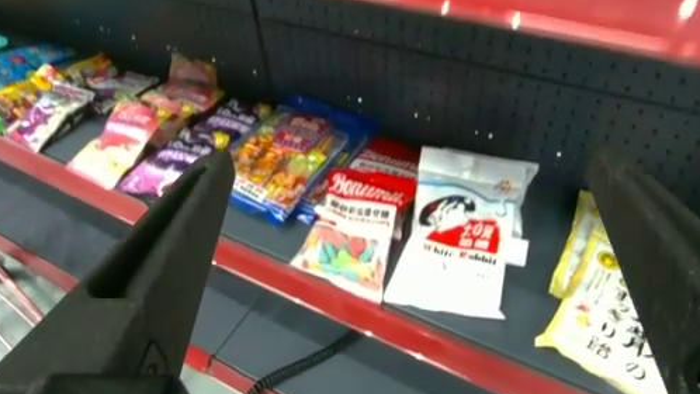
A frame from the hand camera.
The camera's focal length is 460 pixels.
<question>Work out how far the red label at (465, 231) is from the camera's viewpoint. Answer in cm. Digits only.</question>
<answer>58</answer>
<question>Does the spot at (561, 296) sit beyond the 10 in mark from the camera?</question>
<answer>yes</answer>
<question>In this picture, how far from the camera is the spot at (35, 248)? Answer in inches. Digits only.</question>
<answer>48</answer>
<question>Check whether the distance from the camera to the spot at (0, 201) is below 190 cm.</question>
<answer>yes</answer>
